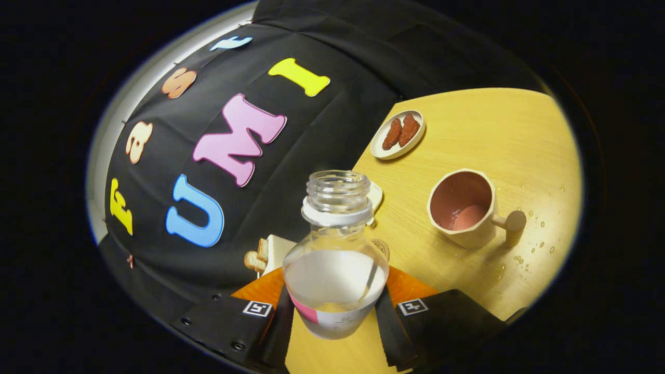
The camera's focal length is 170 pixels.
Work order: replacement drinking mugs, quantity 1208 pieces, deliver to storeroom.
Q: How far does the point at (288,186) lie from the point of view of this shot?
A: Around 0.653 meters
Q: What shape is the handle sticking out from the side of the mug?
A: A short peg with a rounded end
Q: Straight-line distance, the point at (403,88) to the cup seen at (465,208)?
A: Around 0.943 meters
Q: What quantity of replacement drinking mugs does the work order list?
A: 1208 pieces
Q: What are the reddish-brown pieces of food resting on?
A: They are on a small white plate on the table.
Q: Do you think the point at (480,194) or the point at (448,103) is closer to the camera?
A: The point at (480,194)
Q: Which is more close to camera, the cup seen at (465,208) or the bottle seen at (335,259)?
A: The bottle
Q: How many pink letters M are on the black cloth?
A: One
